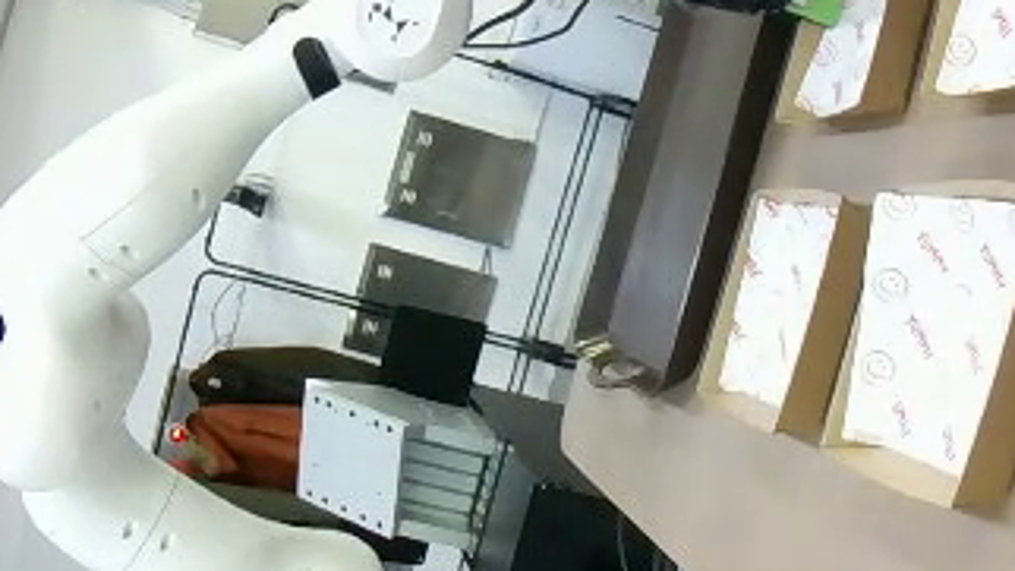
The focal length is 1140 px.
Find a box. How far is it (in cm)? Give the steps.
Pixel: (988, 282)
Endpoints: (914, 493), (985, 183)
Apparent size = √((985 − 914)² + (493 − 183)²) = 318 px
Physical size ≈ 15.0 cm
Distance = focal length × physical size ÷ apparent size = 1140 × 15.0 ÷ 318 = 53.8 cm
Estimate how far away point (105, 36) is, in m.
3.854
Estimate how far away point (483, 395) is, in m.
2.367
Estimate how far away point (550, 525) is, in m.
1.770
